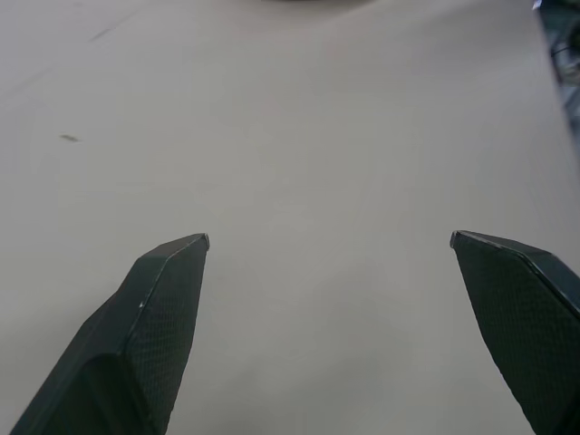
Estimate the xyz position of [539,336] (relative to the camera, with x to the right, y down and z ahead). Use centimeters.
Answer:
(4.7, 2.2, 6.6)

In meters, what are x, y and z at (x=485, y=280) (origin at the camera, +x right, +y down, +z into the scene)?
(0.047, 0.015, 0.085)

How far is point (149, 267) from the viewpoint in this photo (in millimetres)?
71

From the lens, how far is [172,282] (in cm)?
7.4

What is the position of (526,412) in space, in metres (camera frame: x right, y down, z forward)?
(0.047, 0.039, 0.071)

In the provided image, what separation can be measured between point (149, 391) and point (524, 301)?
73 millimetres

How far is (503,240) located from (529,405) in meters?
0.037

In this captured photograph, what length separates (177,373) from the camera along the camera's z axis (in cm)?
7.4

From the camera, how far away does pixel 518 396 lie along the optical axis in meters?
0.073

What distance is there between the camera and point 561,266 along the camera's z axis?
6.9 centimetres

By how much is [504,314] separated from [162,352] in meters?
0.071

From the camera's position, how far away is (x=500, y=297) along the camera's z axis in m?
0.078

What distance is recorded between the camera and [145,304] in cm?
6.2

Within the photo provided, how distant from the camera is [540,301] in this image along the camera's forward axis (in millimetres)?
66

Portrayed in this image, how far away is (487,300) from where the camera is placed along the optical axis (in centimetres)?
8.4
